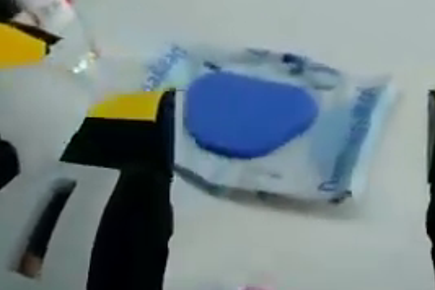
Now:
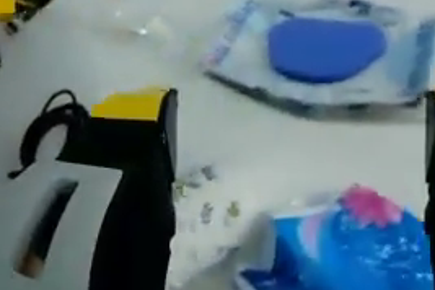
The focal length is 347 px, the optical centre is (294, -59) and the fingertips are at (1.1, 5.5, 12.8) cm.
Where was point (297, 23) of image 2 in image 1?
[221, 79]
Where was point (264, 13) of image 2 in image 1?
[188, 64]
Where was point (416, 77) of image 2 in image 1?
[344, 161]
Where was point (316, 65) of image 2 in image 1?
[231, 135]
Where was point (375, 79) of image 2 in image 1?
[293, 160]
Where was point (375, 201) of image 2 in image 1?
out of view
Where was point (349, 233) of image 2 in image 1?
out of view
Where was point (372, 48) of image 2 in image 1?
[298, 117]
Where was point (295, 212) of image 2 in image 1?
out of view
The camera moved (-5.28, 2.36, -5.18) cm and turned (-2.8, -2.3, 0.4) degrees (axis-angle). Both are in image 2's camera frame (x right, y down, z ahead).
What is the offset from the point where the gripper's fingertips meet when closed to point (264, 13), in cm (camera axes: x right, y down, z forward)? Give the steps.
Same point in image 1: (188, 64)
Lens distortion: too large to triangulate
Estimated depth ~ 35.1 cm
Right of the camera ~ -3.1 cm
Down from the camera ~ 7.5 cm
From the fingertips = (right, down, depth) - fingertips = (-3.1, 7.5, 35.1) - (1.1, 5.5, 12.8) = (-4.2, 2.0, 22.3) cm
Between the fingers? no
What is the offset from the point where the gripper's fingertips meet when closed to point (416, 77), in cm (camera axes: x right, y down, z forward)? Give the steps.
Same point in image 1: (344, 161)
Lens distortion: too large to triangulate
Estimated depth ~ 22.6 cm
Right of the camera ~ 8.8 cm
Down from the camera ~ 9.8 cm
From the fingertips = (right, down, depth) - fingertips = (8.8, 9.8, 22.6) - (1.1, 5.5, 12.8) = (7.7, 4.3, 9.8) cm
Between the fingers? no
